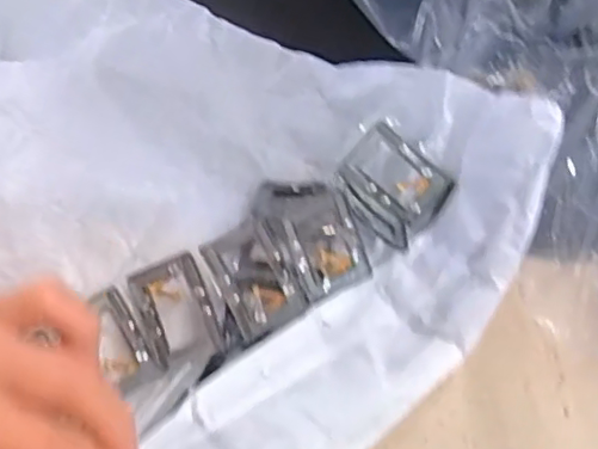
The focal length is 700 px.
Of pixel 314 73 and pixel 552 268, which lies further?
pixel 314 73

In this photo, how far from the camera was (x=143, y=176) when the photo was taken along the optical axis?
320mm

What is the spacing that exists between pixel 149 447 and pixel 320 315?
3.13 inches

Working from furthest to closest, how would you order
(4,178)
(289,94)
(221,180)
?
(289,94) > (221,180) > (4,178)

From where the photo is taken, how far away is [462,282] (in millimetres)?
277

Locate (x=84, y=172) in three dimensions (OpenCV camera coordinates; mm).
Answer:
(-93, -23, 311)

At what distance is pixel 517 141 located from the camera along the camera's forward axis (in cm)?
27.0

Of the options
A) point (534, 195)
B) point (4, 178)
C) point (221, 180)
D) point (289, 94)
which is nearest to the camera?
point (534, 195)

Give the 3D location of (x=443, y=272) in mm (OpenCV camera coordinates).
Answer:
(59, 20, 284)

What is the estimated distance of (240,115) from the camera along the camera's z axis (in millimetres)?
352

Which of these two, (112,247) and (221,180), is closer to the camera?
(112,247)

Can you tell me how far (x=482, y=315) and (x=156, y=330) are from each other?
0.130 metres

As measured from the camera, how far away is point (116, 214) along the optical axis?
0.306 meters

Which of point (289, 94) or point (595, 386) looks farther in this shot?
point (289, 94)

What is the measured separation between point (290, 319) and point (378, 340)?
36 millimetres

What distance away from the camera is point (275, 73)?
37.3cm

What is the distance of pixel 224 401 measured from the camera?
0.260 metres

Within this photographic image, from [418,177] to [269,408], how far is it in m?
0.122

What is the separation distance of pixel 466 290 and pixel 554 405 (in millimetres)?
61

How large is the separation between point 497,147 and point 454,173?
1.14 inches

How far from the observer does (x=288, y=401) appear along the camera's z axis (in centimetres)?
26.0

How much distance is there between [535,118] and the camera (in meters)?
0.260

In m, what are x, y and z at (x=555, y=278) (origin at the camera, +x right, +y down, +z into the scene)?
(0.111, 0.024, 0.300)
